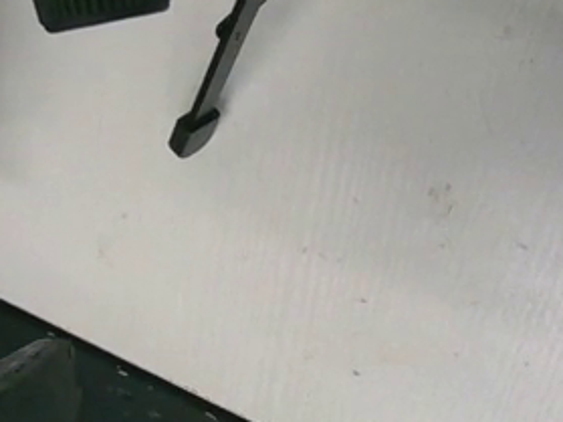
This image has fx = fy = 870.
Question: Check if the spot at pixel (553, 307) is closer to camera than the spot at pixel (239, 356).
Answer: Yes

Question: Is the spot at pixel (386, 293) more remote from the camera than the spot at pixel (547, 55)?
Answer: Yes

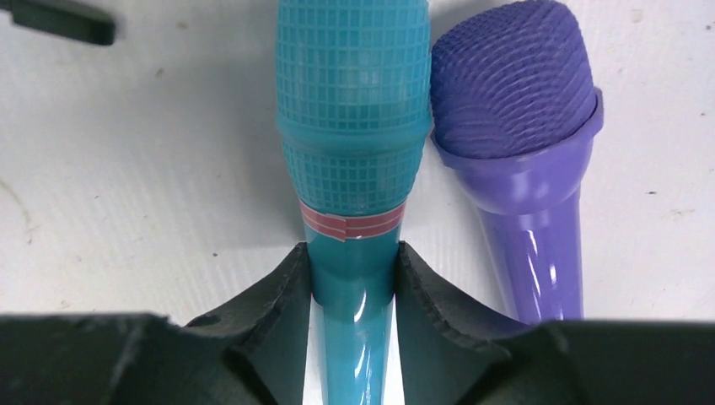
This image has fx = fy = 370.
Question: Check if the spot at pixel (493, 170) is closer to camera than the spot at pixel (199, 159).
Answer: Yes

